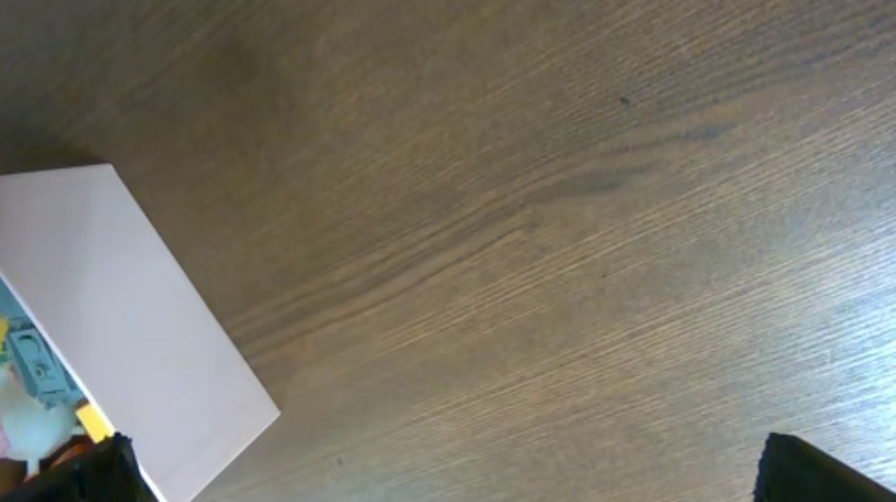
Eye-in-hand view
1. In gripper-forward terms, how far away is the pink toy at (21, 429) from the tips?
Options: 22.4 cm | 33.2 cm
22.4 cm
2. how far sideways is the pink toy at (21, 429) from the tool tip
Options: right by 26.2 cm | left by 26.2 cm
left by 26.2 cm
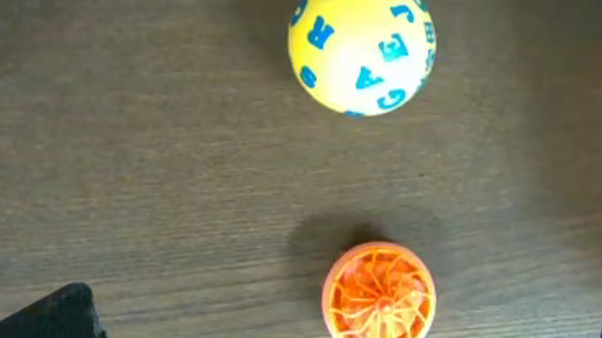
3. In gripper-forward terms, how far away is the orange disc at (379, 291) from the tips?
Options: 10.9 cm | 6.2 cm
10.9 cm
4. how far sideways is the orange disc at (379, 291) from the tool tip
right by 1.0 cm
